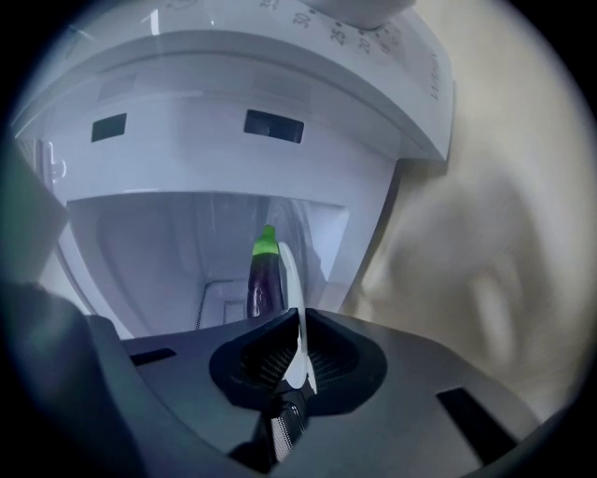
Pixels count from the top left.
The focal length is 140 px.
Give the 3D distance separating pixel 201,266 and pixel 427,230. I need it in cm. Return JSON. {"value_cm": 42.2}
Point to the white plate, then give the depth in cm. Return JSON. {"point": null, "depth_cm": null}
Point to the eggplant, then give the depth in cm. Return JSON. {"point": [263, 277], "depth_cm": 14.1}
